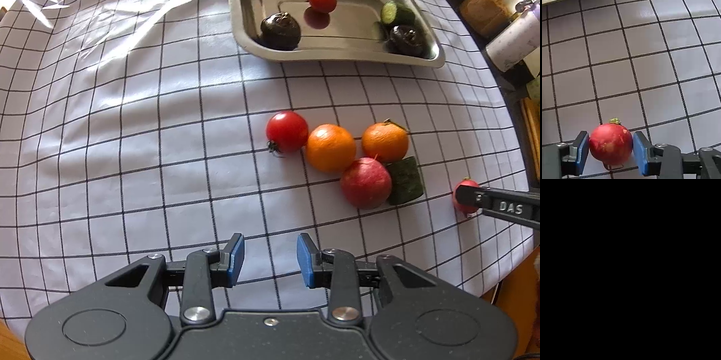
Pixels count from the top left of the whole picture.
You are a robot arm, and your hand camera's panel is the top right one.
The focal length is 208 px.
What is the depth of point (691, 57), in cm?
20.7
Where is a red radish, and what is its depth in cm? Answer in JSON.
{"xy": [610, 144], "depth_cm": 12.6}
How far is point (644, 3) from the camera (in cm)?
22.9
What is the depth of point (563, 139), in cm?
19.2
